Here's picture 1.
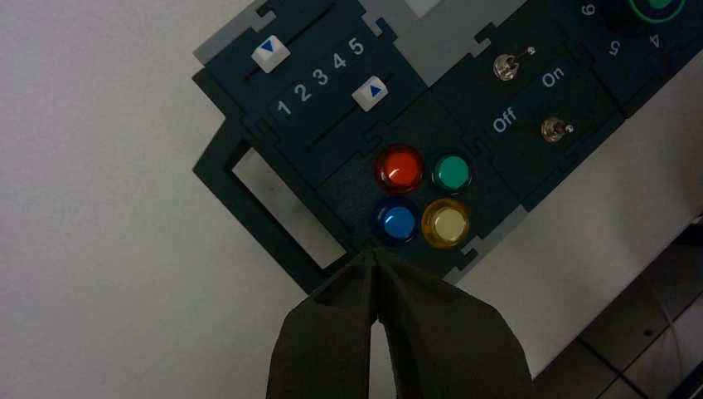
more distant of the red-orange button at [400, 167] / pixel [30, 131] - Pixel [30, 131].
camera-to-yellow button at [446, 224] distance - 23 cm.
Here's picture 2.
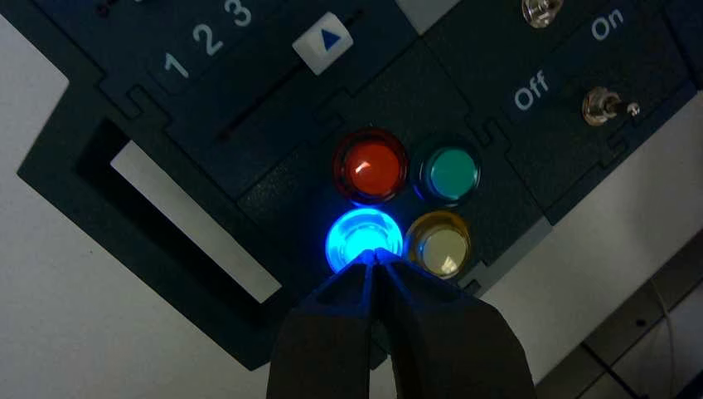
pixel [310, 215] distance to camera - 15 cm.
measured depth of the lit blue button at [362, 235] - 14 cm.
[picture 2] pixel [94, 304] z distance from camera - 20 cm.
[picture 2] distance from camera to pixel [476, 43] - 15 cm.
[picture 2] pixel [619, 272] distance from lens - 29 cm.
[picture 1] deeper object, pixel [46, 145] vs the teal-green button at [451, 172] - Pixel [46, 145].
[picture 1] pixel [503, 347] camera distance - 7 cm.
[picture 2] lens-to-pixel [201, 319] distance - 14 cm.
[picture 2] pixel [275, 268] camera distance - 15 cm.
